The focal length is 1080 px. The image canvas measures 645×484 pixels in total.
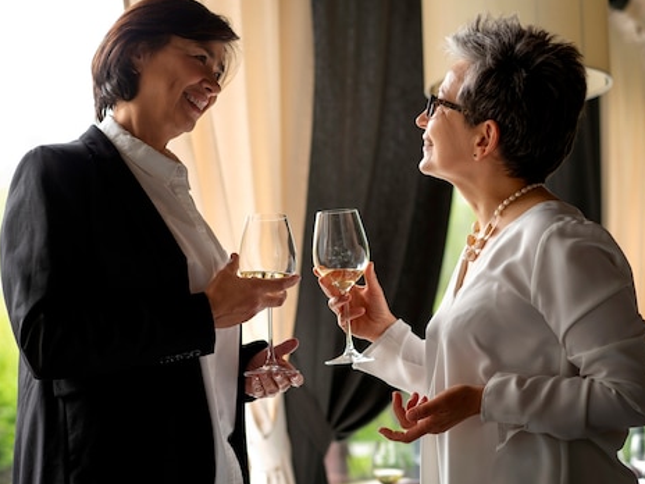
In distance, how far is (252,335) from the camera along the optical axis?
4097mm

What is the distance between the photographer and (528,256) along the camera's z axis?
1916 mm

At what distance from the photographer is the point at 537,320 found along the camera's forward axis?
1.91 m

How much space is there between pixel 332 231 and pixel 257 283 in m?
0.29

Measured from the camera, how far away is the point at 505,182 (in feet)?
6.88

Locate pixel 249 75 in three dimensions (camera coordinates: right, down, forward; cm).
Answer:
(-30, -67, 439)

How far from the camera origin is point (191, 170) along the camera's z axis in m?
3.80

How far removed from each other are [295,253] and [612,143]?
595 centimetres

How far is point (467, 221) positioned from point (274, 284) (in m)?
4.93

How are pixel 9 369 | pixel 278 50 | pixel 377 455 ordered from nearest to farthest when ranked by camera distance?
pixel 377 455 < pixel 278 50 < pixel 9 369

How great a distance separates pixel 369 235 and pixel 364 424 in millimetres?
858

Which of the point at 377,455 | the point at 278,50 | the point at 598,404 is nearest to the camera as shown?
the point at 598,404

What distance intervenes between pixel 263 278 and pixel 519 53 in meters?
0.63

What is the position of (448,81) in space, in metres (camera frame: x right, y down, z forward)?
(0.25, -0.32, 2.13)

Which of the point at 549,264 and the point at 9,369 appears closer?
the point at 549,264

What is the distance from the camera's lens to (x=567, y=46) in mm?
2033

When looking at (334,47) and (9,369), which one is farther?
(9,369)

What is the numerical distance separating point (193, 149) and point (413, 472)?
2998 millimetres

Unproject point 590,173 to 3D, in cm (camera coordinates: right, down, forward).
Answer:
(162, -42, 658)

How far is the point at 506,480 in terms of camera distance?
1.90m

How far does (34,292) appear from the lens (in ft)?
5.73

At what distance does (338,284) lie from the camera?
2.16 meters

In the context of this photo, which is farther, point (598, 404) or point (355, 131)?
point (355, 131)
